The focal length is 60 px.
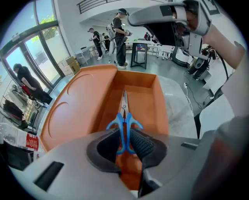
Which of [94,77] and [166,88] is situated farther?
[166,88]

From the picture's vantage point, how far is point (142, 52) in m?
2.541

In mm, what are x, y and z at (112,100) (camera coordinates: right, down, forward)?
(-34, 1, 162)

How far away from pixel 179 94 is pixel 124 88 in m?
0.202

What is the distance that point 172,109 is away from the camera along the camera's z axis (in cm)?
14.5

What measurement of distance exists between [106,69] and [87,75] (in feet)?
0.194

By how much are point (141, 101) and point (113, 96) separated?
0.080 meters

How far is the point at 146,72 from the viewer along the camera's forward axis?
1.489m

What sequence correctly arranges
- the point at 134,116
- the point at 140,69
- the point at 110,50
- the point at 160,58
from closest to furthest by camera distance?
the point at 134,116
the point at 110,50
the point at 140,69
the point at 160,58

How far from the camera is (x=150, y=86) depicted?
17.9cm

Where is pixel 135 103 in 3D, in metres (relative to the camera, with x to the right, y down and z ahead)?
(0.028, 0.010, 0.157)

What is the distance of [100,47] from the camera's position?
206.7cm

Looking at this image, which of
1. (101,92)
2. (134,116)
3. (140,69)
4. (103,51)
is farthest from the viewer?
(103,51)

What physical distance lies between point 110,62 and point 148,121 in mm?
2522

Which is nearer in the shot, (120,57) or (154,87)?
(154,87)

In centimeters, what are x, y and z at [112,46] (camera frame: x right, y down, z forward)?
(-31.4, -136.9, 118.3)

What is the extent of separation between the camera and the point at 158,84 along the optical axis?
0.429 feet

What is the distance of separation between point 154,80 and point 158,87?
3.9 centimetres

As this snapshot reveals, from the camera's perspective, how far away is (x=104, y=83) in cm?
12.2

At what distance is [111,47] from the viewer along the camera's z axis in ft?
4.013

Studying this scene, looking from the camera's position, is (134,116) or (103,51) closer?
(134,116)

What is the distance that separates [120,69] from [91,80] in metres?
1.801

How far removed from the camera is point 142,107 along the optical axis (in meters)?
0.149
